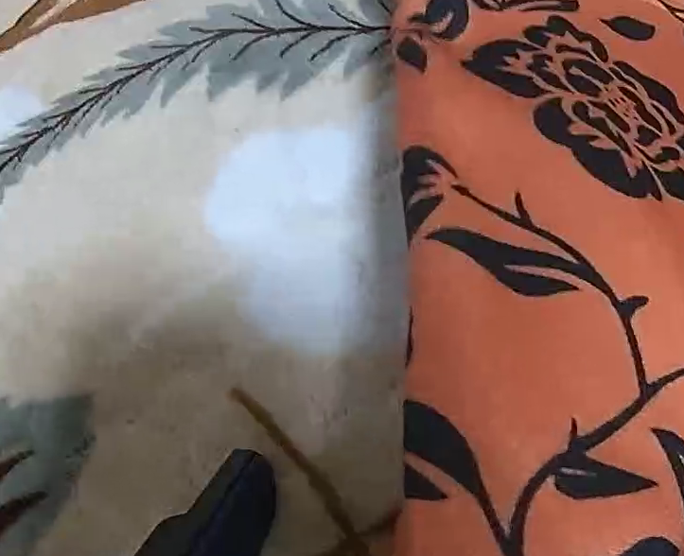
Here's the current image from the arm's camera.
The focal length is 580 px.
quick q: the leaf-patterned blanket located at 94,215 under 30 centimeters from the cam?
yes
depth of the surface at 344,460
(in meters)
0.120
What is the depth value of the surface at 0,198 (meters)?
0.180
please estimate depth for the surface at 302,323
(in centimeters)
13.9
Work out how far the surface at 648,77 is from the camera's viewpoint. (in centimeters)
14.7
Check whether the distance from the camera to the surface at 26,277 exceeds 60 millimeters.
yes
